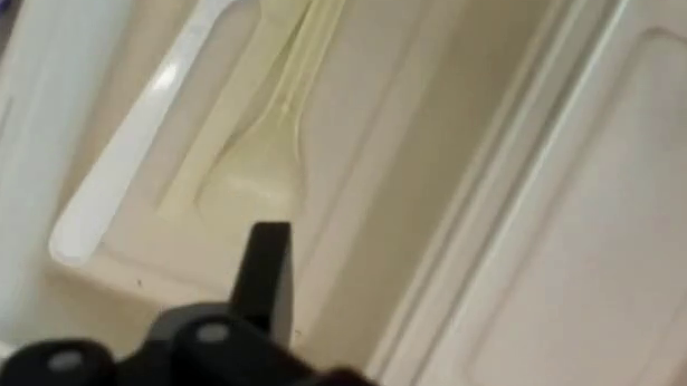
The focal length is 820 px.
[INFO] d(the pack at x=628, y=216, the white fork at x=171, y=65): 19 cm
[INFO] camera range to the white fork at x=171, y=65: 30 cm
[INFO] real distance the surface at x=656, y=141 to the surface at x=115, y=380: 27 cm
